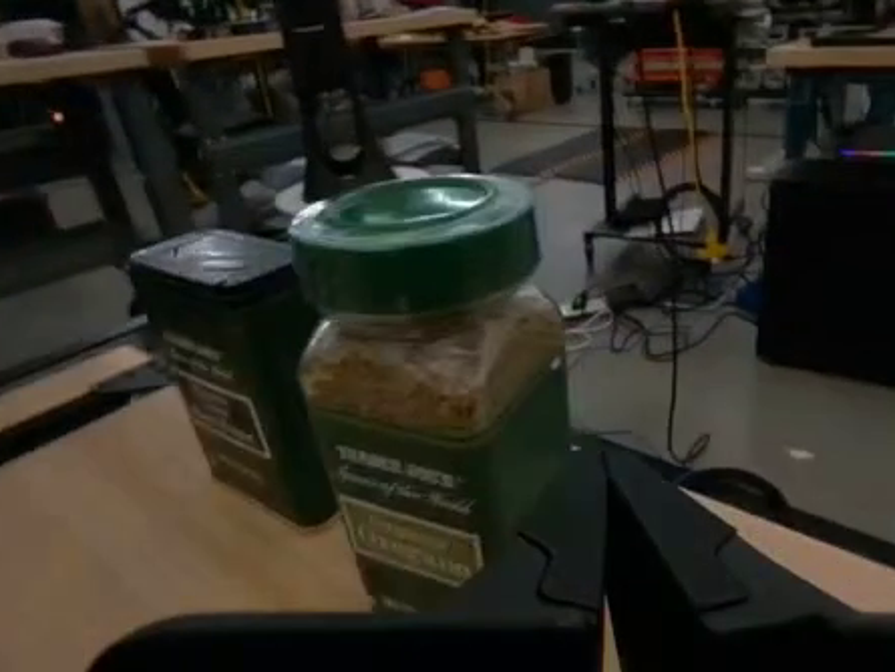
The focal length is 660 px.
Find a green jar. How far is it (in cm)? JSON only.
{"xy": [433, 361], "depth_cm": 11.8}
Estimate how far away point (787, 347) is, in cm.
191.9
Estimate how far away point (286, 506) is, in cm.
20.0
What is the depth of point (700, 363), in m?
2.024
